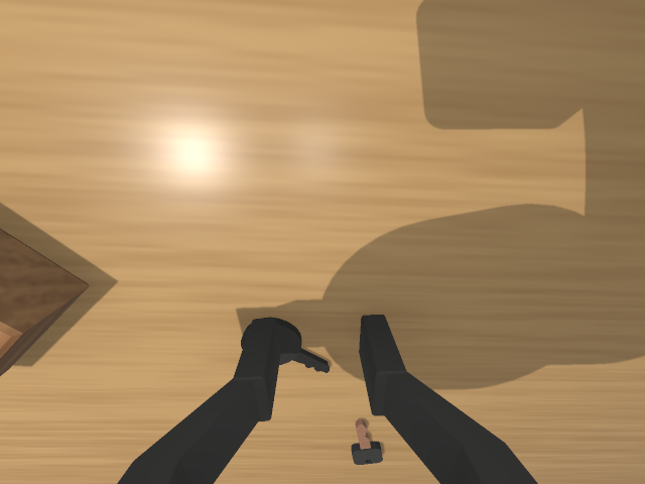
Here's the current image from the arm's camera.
Does the ray from the fingers go within 3 cm of the key near <292, 347>?
=> yes
Estimate the sideways and vertical offset of the key near <365, 447> from the gripper's line of sight. Answer in a sentence.
=> Go 2.7 cm right and 9.2 cm down.
Which way and how far, horizontally and vertically, to line the fingers up with pixel <7, 382>? Answer in a sentence.
=> I'd say 14.9 cm left and 3.2 cm down.
